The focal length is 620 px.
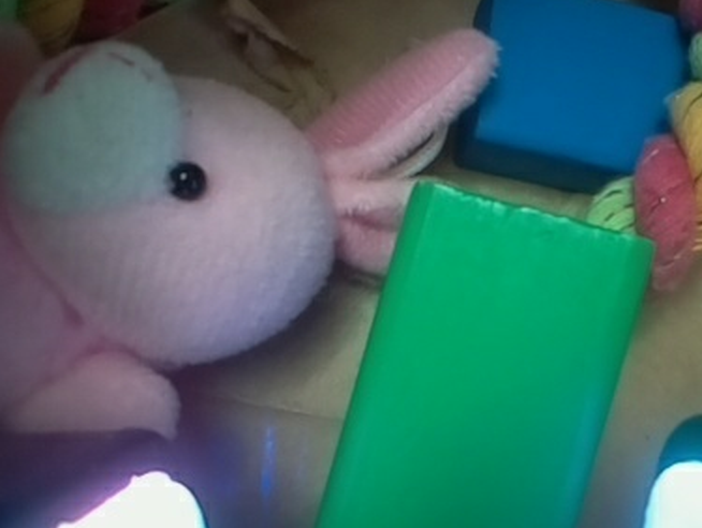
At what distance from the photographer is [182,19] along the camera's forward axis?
0.096 meters

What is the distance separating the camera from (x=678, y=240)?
0.270 ft

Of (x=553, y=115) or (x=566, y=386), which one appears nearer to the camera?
(x=566, y=386)

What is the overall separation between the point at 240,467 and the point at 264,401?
0.037 feet

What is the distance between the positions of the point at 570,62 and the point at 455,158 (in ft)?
0.079

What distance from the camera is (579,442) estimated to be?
72 millimetres

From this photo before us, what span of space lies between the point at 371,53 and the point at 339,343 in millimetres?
52

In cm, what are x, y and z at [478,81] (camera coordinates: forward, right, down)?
(8.8, 1.8, -2.6)

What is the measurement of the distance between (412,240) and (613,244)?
0.96 inches

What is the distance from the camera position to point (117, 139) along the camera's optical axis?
0.226ft

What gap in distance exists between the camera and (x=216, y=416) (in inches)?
4.08

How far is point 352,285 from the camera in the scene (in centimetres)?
10.6

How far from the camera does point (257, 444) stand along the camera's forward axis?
10.3 cm

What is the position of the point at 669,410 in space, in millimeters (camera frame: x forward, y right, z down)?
(106, 57, 27)

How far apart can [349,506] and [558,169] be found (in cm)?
6.1

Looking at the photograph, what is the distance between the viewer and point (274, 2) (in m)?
0.111

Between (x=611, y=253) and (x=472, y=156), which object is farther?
(x=472, y=156)

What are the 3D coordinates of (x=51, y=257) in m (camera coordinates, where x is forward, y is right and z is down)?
(0.071, -0.034, -0.001)

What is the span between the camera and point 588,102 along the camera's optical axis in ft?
0.313

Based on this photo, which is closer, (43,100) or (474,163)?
(43,100)
